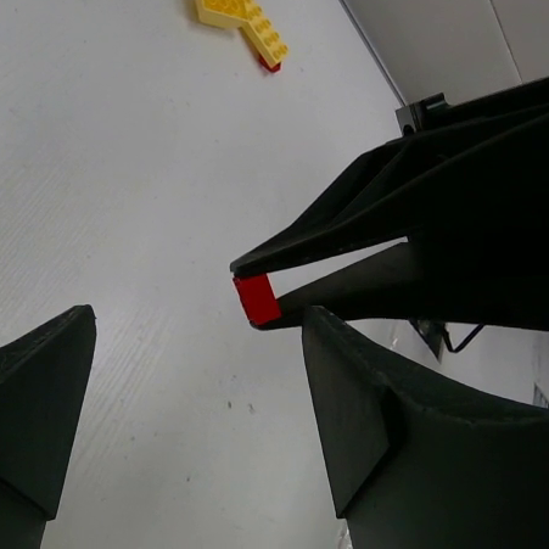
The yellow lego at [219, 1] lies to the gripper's right.
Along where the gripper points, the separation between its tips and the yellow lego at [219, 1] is 40 centimeters.
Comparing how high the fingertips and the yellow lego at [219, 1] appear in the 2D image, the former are lower.
